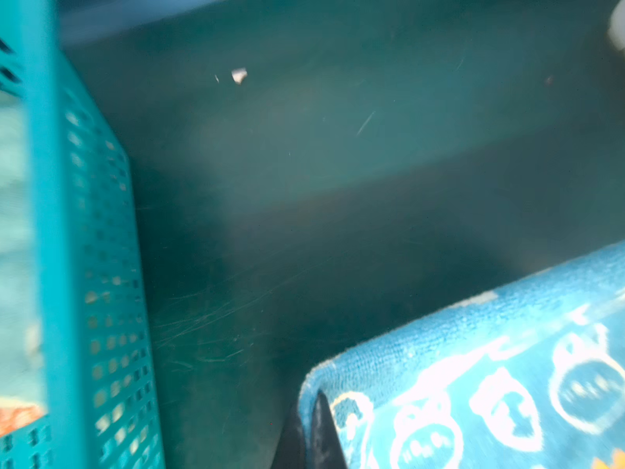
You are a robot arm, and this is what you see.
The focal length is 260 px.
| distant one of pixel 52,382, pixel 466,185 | pixel 466,185 |
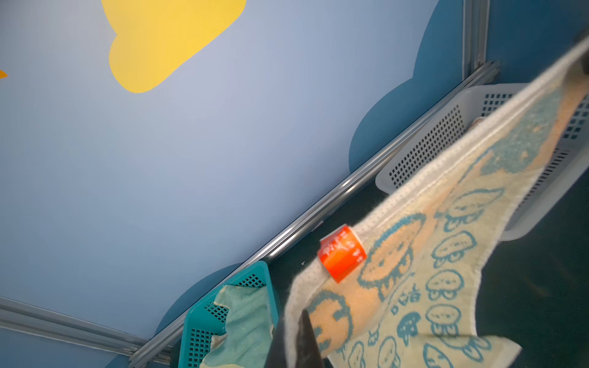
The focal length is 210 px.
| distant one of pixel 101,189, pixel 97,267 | pixel 97,267 |
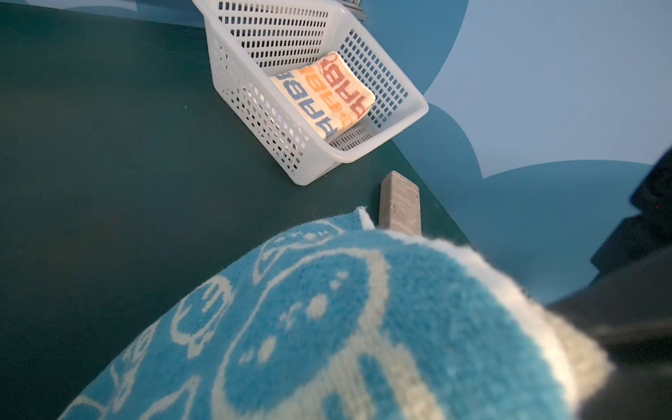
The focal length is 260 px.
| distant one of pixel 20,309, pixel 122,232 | pixel 122,232 |
